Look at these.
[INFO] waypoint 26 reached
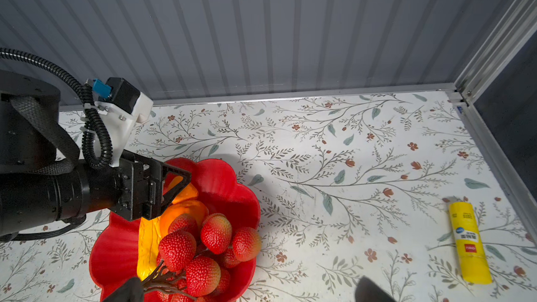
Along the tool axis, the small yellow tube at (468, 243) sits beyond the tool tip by 5.5 inches.
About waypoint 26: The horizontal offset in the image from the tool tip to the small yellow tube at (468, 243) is 11.2 inches to the right.
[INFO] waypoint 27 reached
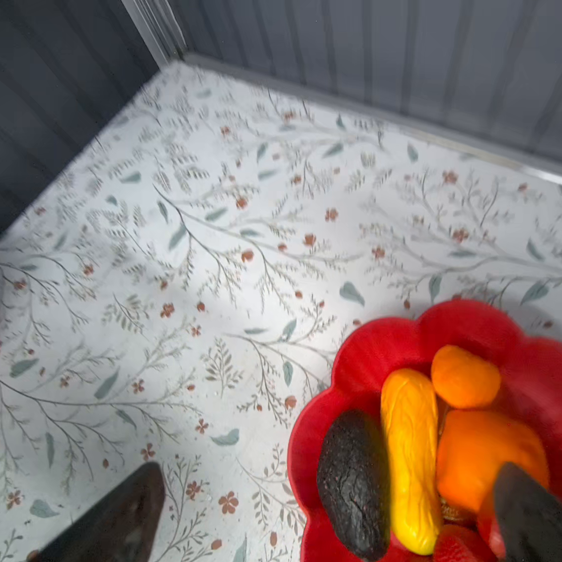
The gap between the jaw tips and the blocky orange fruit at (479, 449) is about 6.8 inches.
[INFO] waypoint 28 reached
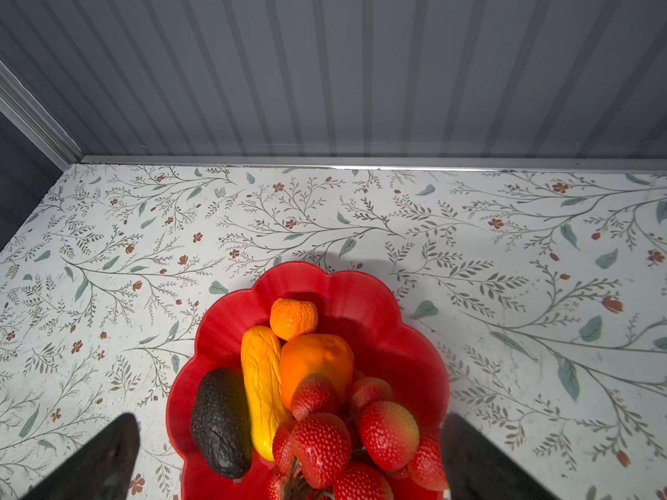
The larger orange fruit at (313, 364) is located 6.9 inches from the end effector's fingertips.
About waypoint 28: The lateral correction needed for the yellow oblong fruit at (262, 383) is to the left.
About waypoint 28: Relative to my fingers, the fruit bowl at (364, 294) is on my right.
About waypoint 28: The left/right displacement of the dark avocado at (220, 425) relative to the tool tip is 2.3 inches to the left.
